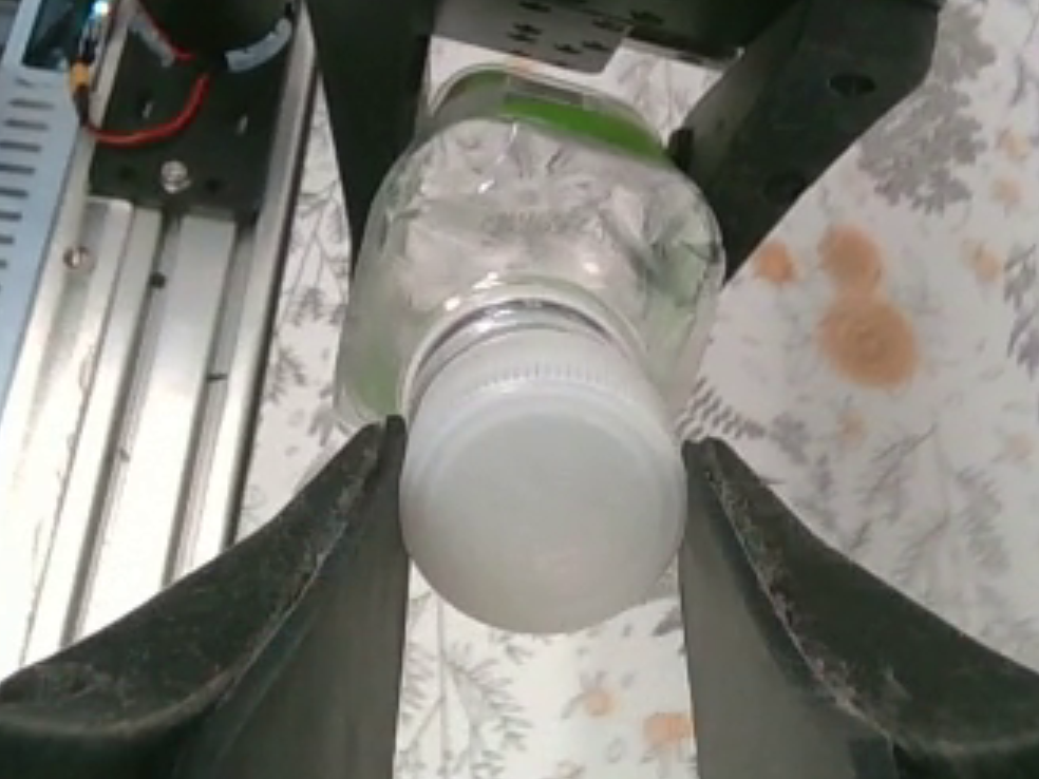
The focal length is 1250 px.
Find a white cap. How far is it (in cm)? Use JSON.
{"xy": [540, 463], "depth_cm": 13.7}
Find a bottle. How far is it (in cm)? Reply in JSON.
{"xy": [540, 261], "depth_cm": 18.0}
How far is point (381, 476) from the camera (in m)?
0.128
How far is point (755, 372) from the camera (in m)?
0.533
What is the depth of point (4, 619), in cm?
43.1
